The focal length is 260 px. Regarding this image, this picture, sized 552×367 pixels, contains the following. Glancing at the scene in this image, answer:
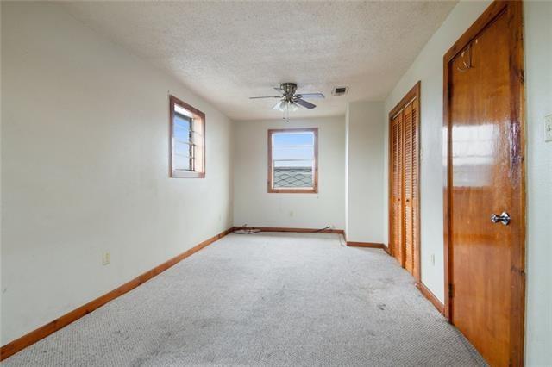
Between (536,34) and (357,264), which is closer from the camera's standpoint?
(536,34)

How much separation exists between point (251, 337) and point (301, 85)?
312 centimetres

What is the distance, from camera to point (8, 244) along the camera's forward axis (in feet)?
5.45

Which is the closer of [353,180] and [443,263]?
[443,263]

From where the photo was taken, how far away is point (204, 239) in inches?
178

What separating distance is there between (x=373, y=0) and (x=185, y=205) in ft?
10.8

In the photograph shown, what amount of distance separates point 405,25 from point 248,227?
4.75 m

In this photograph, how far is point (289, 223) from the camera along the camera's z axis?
5871 mm

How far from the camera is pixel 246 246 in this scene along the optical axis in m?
4.49

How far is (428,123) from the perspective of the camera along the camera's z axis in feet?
8.14

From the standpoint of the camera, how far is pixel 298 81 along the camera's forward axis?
3525mm

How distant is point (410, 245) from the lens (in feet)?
10.2

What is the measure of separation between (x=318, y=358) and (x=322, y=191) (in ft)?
14.1

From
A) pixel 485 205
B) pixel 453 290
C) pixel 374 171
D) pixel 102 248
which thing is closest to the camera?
pixel 485 205

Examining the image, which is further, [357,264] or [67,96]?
[357,264]

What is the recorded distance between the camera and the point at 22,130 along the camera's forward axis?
1.75m

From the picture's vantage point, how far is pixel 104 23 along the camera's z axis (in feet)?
7.29

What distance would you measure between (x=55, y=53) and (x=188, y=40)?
1041 mm

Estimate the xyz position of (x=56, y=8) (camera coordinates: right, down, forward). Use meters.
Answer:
(-1.66, -1.33, 1.98)

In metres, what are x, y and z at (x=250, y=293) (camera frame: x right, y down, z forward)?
(-0.25, 1.08, 2.58)

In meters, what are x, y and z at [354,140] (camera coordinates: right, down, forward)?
(1.34, -0.73, 4.46)

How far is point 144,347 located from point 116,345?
0.20 metres

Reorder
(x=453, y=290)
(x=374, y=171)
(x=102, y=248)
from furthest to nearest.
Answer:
(x=374, y=171)
(x=102, y=248)
(x=453, y=290)
